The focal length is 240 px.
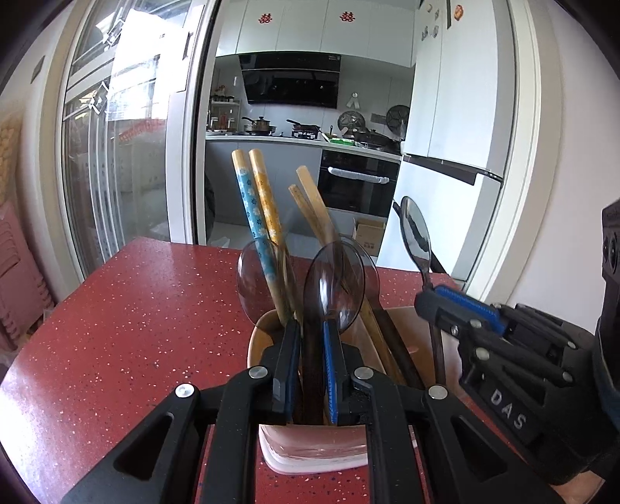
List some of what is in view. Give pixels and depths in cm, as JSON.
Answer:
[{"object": "dark translucent spoon", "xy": [331, 283], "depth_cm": 12.5}, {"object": "pink utensil holder", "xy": [310, 458], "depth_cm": 11.8}, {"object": "red speckled table", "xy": [136, 330], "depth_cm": 24.6}]

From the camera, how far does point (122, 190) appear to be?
494 millimetres

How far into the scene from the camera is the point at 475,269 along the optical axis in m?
0.489

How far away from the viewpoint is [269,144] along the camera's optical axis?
1636 mm

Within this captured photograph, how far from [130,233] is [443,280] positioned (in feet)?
2.790

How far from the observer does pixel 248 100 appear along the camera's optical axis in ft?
6.004

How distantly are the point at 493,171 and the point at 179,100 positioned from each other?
26.48 inches

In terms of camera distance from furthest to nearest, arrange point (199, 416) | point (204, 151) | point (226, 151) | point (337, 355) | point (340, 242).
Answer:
point (226, 151)
point (204, 151)
point (340, 242)
point (337, 355)
point (199, 416)

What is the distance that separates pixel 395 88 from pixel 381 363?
2.382 m

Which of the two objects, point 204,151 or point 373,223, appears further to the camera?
point 373,223

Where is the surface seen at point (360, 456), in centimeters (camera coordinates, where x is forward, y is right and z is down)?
(13.6, 3.7, 14.6)

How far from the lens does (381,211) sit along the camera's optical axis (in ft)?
5.866

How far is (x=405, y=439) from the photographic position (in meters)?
0.047

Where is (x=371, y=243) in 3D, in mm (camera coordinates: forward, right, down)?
(1753, 438, -163)

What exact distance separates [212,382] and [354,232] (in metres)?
1.687

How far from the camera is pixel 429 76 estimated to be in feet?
2.316

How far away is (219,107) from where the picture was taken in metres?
1.843

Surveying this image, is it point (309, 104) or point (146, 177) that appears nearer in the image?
point (146, 177)
